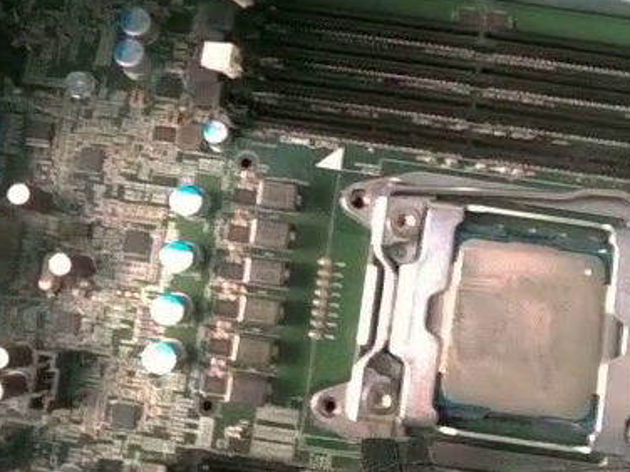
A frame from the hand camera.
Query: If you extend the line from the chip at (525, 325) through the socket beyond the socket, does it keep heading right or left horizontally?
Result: left
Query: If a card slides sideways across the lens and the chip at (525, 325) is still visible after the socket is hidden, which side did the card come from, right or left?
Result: left
